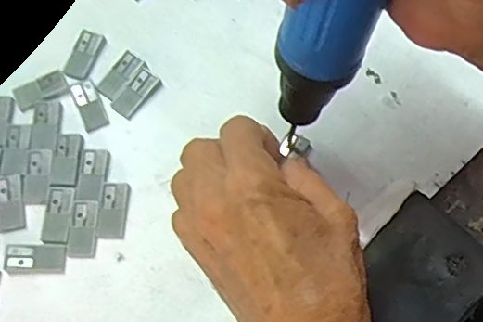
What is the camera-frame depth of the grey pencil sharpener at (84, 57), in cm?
30.0
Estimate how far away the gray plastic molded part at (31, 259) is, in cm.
26.3
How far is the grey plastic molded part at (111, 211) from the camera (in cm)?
27.1
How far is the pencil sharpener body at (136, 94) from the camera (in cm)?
29.3
